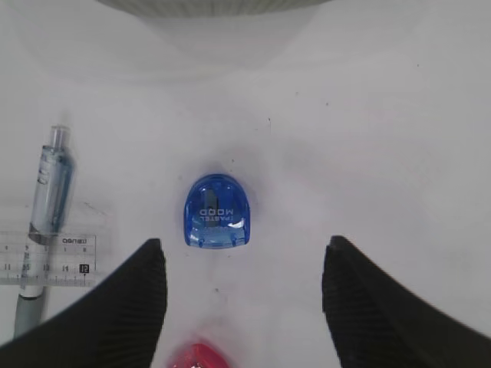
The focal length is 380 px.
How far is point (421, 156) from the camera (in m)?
0.224
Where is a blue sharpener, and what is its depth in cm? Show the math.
Location: (218, 212)
Opposite edges: (217, 174), (217, 248)
Span in the image = 248 − 174 = 74 px
Actual span ≈ 4.1 cm
Distance = focal length × actual span / span in the image = 380 × 4.1 / 74 = 21.1 cm
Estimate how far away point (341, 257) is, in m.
0.101
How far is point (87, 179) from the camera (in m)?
0.212
